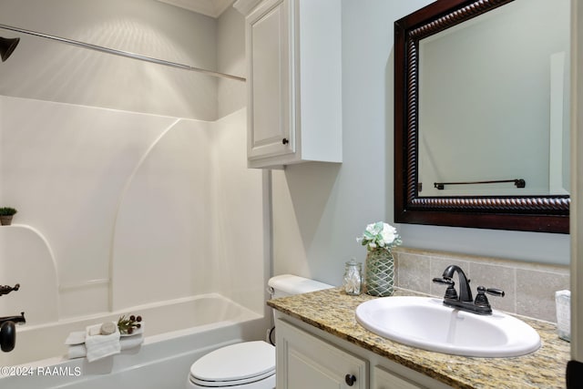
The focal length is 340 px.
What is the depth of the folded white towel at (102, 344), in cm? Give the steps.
Edge pixels: (103, 323), (102, 358)
Real size ~ 18.3 cm
Size in the image = sqrt((103 - 102)**2 + (358 - 323)**2) = 35 px
Distance from the camera = focal length * real size / size in the image = 340 * 18.3 / 35 = 177.8 cm
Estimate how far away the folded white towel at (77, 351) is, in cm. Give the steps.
Edge pixels: (67, 351), (86, 351)
Real size ~ 9.6 cm
Size in the image = 86 - 67 = 19 px
Distance from the camera = focal length * real size / size in the image = 340 * 9.6 / 19 = 171.8 cm
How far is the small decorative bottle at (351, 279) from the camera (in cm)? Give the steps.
Edge pixels: (353, 259), (351, 295)
Real size ~ 15.0 cm
Size in the image = sqrt((353 - 351)**2 + (295 - 259)**2) = 36 px
Distance from the camera = focal length * real size / size in the image = 340 * 15.0 / 36 = 141.7 cm
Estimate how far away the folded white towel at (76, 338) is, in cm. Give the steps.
Edge pixels: (65, 339), (85, 337)
Real size ~ 10.1 cm
Size in the image = sqrt((85 - 65)**2 + (339 - 337)**2) = 20 px
Distance from the camera = focal length * real size / size in the image = 340 * 10.1 / 20 = 171.7 cm
